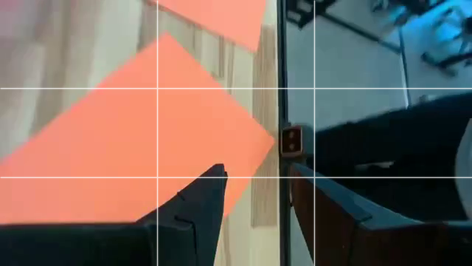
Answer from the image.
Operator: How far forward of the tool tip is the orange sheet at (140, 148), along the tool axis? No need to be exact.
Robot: around 18cm
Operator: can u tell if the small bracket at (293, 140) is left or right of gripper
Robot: right
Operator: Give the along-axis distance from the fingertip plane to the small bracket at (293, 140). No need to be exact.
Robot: around 24cm
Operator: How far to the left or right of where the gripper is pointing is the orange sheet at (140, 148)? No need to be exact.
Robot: 13cm left
